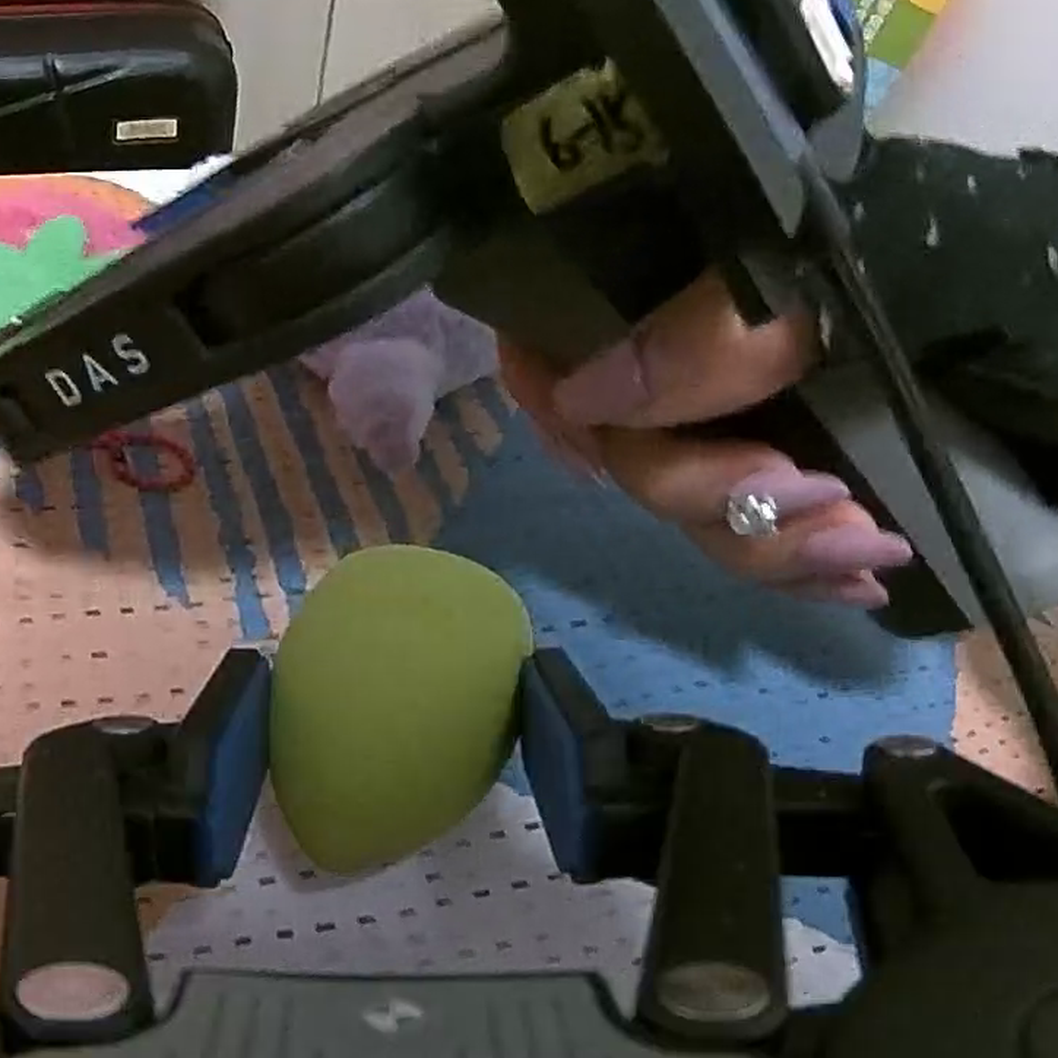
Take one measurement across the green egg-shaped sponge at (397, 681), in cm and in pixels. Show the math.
Actual size ≈ 4.6 cm
Opposite edges: (359, 869), (425, 549)
Size in the image = sqrt((425 - 359)^2 + (869 - 549)^2) = 327 px
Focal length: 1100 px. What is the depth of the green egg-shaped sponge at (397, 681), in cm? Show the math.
Depth = focal length * actual size / size in the image = 1100 * 4.6 / 327 = 15.5 cm
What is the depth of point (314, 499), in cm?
22.9
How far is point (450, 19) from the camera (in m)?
1.066
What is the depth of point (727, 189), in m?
0.109
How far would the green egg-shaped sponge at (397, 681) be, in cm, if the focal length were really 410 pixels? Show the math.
Depth = focal length * actual size / size in the image = 410 * 4.6 / 327 = 5.8 cm
